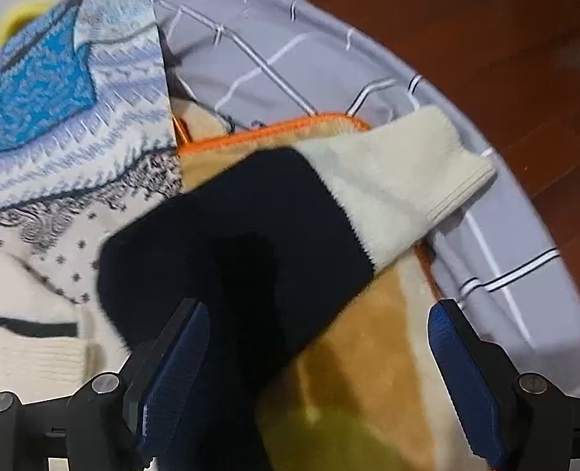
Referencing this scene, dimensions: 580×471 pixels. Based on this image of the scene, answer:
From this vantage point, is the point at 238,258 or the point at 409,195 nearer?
the point at 238,258

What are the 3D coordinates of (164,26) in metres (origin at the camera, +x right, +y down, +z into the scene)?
(-0.146, -0.233, 0.377)

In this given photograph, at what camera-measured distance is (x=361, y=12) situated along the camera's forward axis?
42.81 inches

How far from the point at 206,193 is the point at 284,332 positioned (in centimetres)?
9.0

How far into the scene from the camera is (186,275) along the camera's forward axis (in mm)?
155

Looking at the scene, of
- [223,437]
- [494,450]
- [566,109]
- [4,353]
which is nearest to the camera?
[494,450]

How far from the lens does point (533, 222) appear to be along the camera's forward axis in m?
0.207

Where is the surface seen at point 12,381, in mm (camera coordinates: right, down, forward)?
(-160, 86, 169)

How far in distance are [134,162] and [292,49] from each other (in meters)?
0.157

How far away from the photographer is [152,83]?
321 millimetres

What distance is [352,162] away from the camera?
8.68 inches

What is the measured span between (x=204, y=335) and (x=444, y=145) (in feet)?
0.648

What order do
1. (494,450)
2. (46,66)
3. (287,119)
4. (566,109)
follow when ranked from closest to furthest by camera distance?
(494,450)
(287,119)
(46,66)
(566,109)

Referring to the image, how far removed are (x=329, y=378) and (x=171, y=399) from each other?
0.097 metres

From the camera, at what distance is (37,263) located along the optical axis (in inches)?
9.23

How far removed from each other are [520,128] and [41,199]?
87.0cm

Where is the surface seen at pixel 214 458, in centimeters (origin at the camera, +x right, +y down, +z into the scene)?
(-2.8, 8.0, 12.1)

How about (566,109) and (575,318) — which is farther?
(566,109)

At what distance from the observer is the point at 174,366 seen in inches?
3.43

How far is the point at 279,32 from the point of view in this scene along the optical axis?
30.7cm

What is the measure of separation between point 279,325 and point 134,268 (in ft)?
0.229

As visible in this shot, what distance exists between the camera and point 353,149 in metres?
0.230

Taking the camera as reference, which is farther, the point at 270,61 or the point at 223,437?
the point at 270,61
